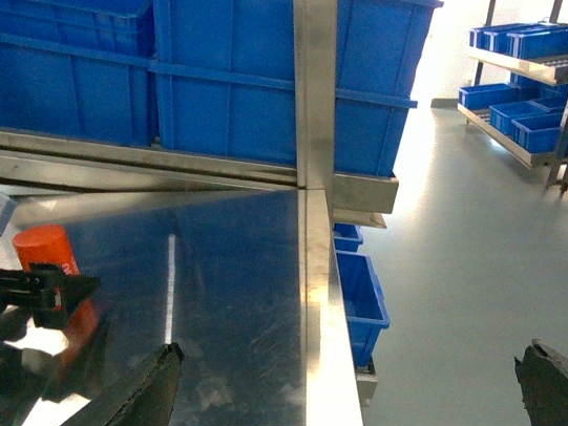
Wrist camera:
* **the capacitor near 45,251 horizontal offset from tool tip:** left: 27.5 centimeters
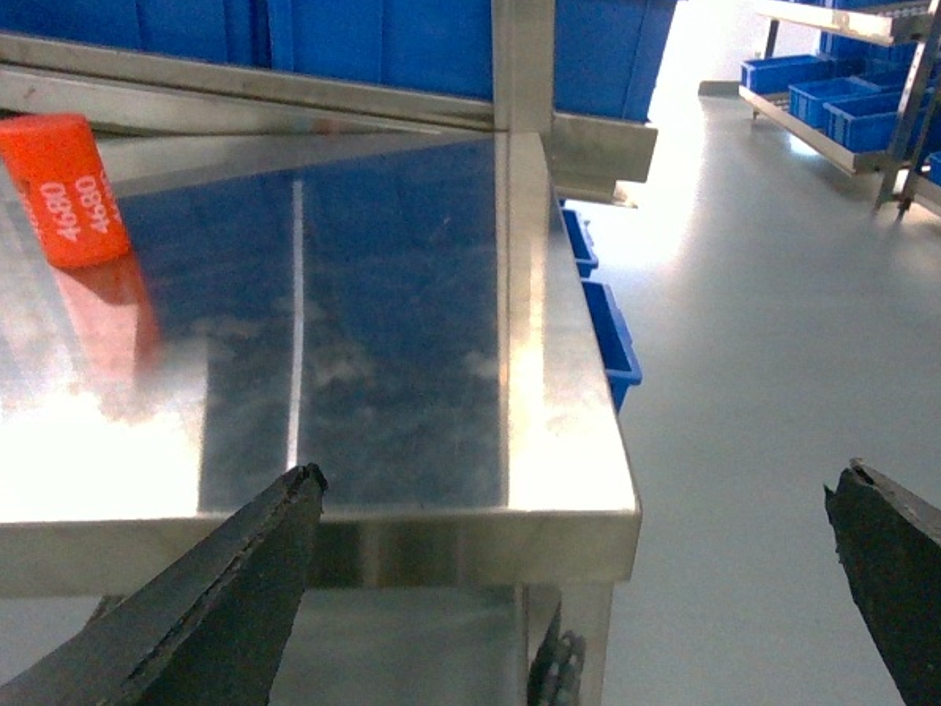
* **the capacitor near 62,190 horizontal offset from tool tip:** left: 28.2 centimeters
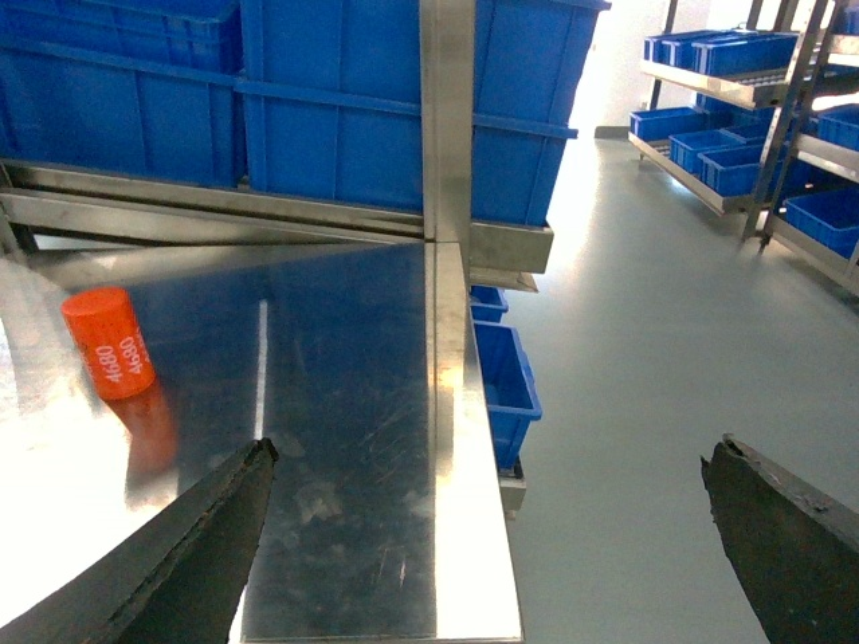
* **the capacitor near 109,342 horizontal offset from tool tip:** left: 27.8 centimeters
